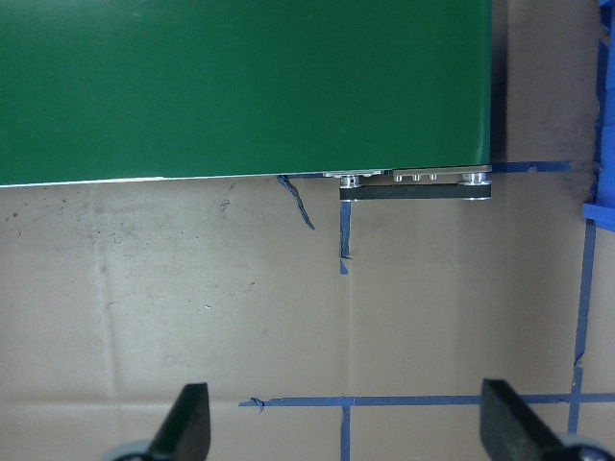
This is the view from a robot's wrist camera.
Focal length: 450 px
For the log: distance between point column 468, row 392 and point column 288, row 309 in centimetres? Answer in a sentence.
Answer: Measured in 3D, the distance from point column 468, row 392 to point column 288, row 309 is 21 cm.
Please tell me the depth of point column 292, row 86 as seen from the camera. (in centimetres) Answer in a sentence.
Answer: The distance from the camera to point column 292, row 86 is 35 cm.
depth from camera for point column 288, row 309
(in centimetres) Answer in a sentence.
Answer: From the lens, point column 288, row 309 is about 45 cm away.
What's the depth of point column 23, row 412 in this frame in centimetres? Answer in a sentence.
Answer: Point column 23, row 412 appears at a camera distance of 48 cm.
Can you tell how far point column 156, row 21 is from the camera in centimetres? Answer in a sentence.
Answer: The estimated depth of point column 156, row 21 from the camera is 34 cm.
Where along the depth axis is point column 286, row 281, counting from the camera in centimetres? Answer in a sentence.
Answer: Along the camera's viewing axis, point column 286, row 281 is 45 cm out.
